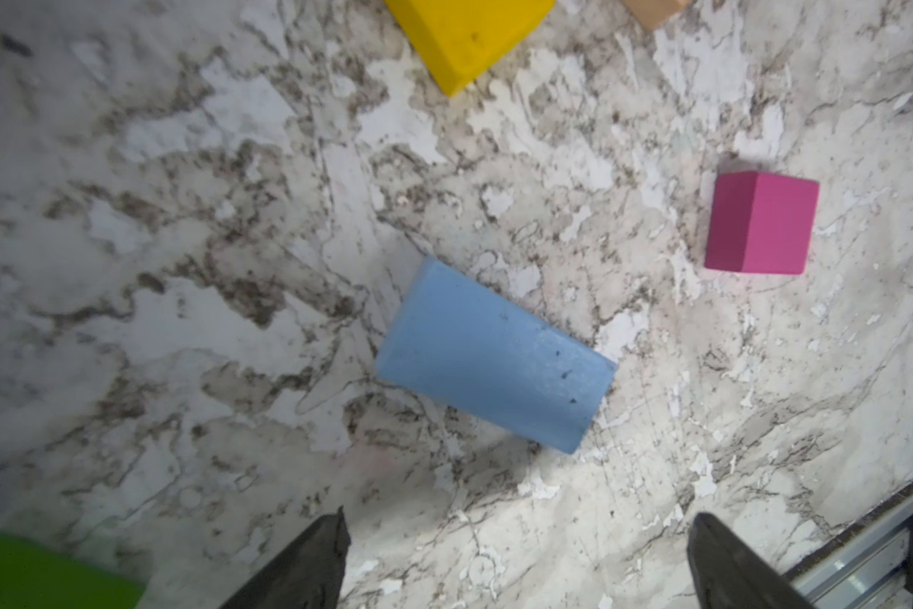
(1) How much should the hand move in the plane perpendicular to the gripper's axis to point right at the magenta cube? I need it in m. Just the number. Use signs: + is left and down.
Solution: [-0.080, -0.064]
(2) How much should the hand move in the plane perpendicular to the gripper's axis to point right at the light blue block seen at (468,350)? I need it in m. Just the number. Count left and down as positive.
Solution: [+0.010, -0.038]
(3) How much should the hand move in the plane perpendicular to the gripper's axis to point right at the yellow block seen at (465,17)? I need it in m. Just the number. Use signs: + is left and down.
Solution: [+0.009, -0.105]
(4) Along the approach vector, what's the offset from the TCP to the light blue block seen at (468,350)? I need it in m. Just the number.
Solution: 0.018
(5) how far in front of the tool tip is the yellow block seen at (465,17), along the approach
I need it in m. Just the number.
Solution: 0.036
